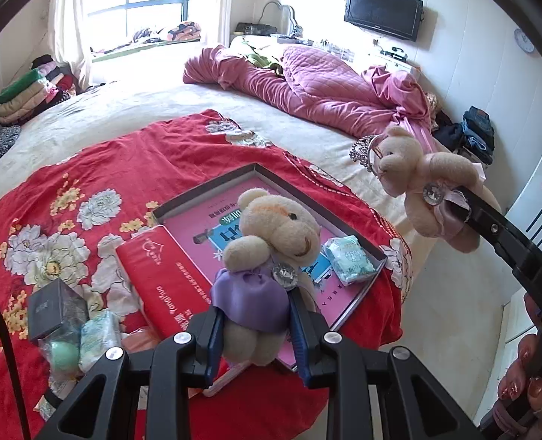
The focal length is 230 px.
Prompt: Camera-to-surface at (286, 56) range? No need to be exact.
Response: 90 centimeters.

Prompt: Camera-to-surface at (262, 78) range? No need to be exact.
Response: 82 centimeters.

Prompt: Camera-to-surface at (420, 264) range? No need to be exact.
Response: 41 centimeters.

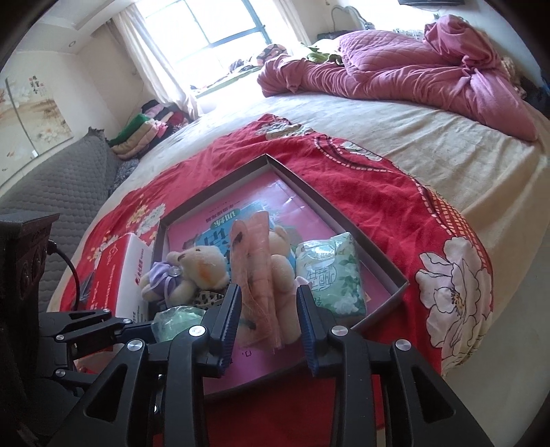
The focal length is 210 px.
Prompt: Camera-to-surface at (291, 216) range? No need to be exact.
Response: 26 centimeters.

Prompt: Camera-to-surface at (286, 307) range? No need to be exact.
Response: 13 centimeters.

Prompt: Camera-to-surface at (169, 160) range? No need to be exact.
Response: 84 centimeters.

